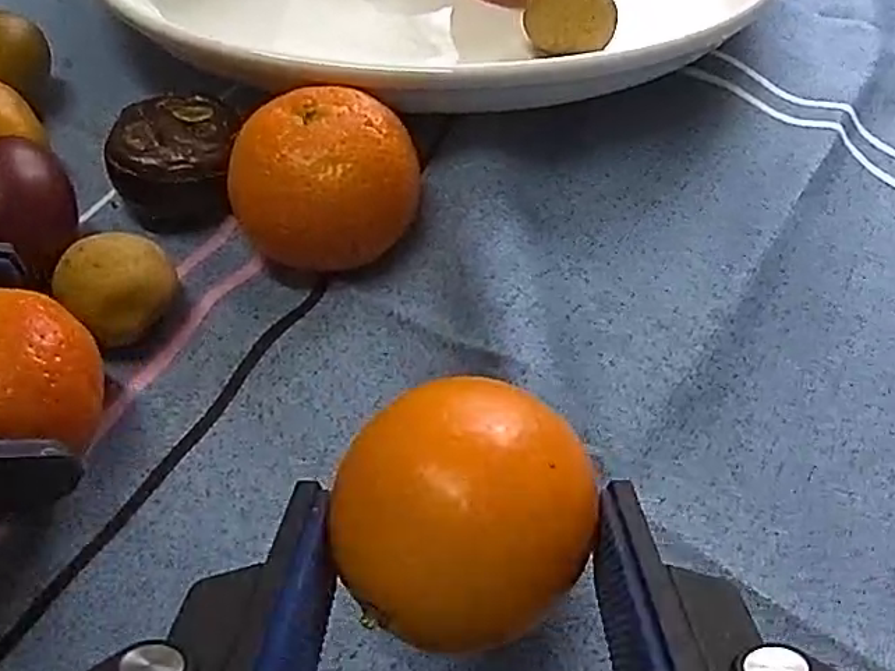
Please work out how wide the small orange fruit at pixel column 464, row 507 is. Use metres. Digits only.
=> 0.037
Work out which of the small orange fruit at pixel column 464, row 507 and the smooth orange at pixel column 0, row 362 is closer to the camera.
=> small orange fruit
